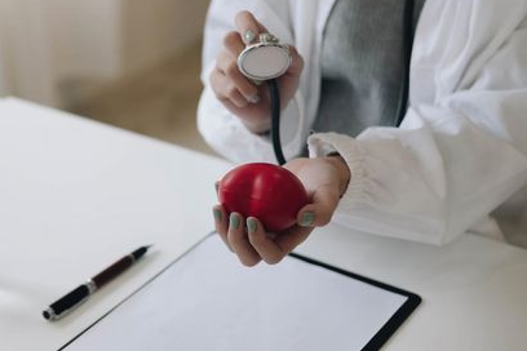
Compute the depth of the red heart model in camera coordinates.
Options: 3 feet | 4 feet
4 feet
Compute the depth of the pen seen at <92, 285> in camera coordinates.
Options: 3 feet | 4 feet
4 feet
Compute the depth of pixel <44, 118> in camera coordinates.
Options: 18 feet | 32 feet | 10 feet | 5 feet
5 feet
Compute the depth of pixel <371, 96> in camera coordinates.
Options: 32 feet | 5 feet | 9 feet | 17 feet
5 feet
Compute the depth of pixel <12, 266> in camera coordinates.
Options: 4 feet | 2 feet | 1 foot
4 feet
